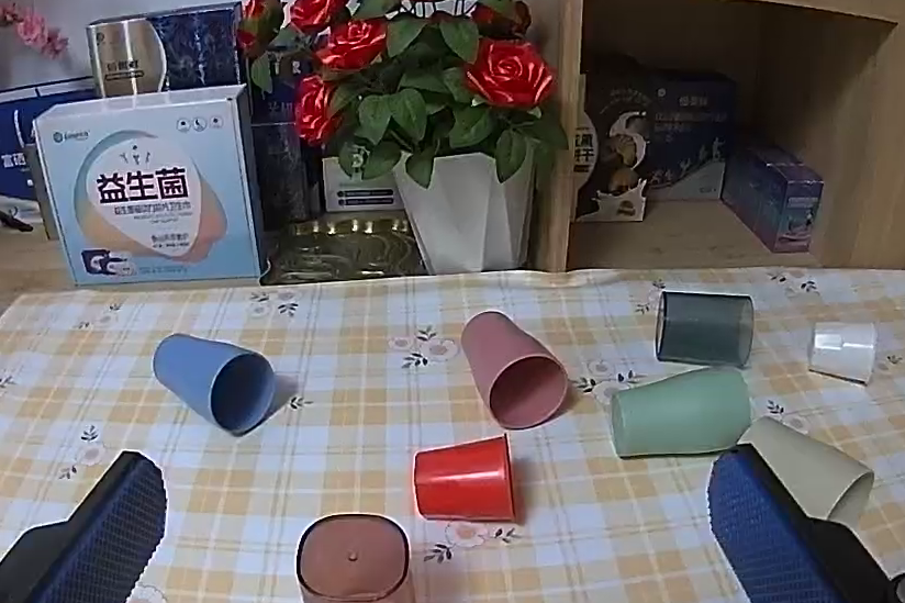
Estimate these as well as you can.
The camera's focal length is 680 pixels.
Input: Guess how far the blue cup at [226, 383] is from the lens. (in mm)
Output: Roughly 554 millimetres.
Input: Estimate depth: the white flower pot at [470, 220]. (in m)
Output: Roughly 0.720 metres.
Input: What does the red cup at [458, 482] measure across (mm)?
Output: Roughly 65 millimetres.
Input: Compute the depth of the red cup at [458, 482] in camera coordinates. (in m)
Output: Roughly 0.435 metres.
